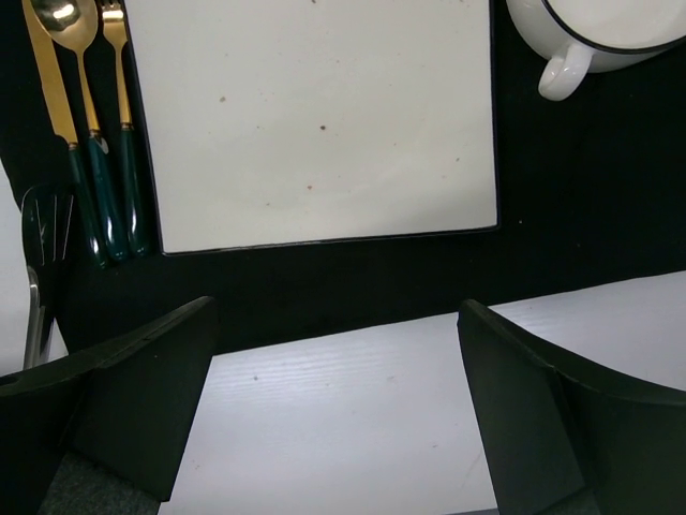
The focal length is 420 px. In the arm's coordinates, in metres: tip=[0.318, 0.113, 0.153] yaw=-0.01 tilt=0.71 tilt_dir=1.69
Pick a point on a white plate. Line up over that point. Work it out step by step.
White plate: at (308, 120)
Going straight down, the gripper lands at: (366, 250)
Gap right in the picture ≈ -0.036 m
Gap up in the picture ≈ 0.081 m
Picture right, in the arm's axes = (cos(yaw), sin(yaw)) = (cos(-0.01), sin(-0.01)) = (1.000, -0.010)
Picture up, in the arm's axes = (-sin(yaw), cos(yaw)) = (0.010, 1.000)
Move = gap right · picture right + gap up · picture up = -0.036 · (1.000, -0.010) + 0.081 · (0.010, 1.000) = (-0.035, 0.081) m
Goal = tip + move = (0.318, 0.113) + (-0.035, 0.081) = (0.283, 0.194) m
Distance to move = √((-0.035)² + 0.081²) = 0.088 m
Lined up before the move (within 0.02 m)? 0.088 ≥ 0.02, so no
